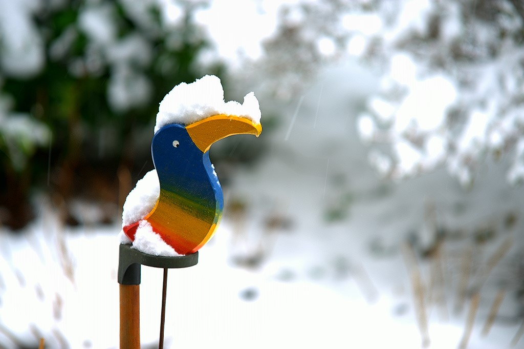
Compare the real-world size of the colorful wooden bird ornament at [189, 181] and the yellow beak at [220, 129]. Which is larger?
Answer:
The colorful wooden bird ornament
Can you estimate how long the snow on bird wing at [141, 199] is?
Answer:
Around 89mm
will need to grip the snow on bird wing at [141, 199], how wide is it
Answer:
Around 39mm
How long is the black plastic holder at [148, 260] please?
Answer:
Around 104mm
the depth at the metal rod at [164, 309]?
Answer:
Around 890mm
